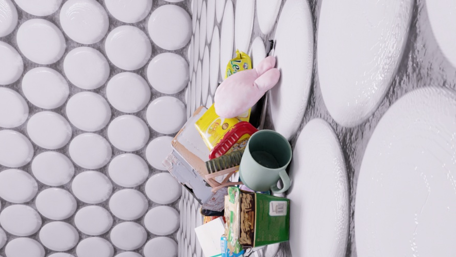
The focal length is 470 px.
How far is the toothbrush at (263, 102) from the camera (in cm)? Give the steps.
Edge pixels: (265, 40), (255, 127)
Physical size parallel to the image plane ≈ 19.3 cm
Apparent size = √((265 − 255)² + (127 − 40)²) = 88 px
Depth = focal length × physical size / apparent size = 470 × 19.3 / 88 = 103.1 cm
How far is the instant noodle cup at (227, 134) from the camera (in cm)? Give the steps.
Edge pixels: (212, 104), (212, 173)
Physical size parallel to the image plane ≈ 15.3 cm
Apparent size = 173 − 104 = 69 px
Depth = focal length × physical size / apparent size = 470 × 15.3 / 69 = 104.2 cm
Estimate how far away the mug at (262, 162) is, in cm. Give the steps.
Edge pixels: (265, 129), (265, 192)
Physical size parallel to the image plane ≈ 11.7 cm
Apparent size = 192 − 129 = 63 px
Depth = focal length × physical size / apparent size = 470 × 11.7 / 63 = 87.3 cm
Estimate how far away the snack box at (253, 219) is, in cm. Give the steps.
Edge pixels: (236, 187), (236, 252)
Physical size parallel to the image plane ≈ 12.1 cm
Apparent size = 252 − 187 = 65 px
Depth = focal length × physical size / apparent size = 470 × 12.1 / 65 = 87.5 cm
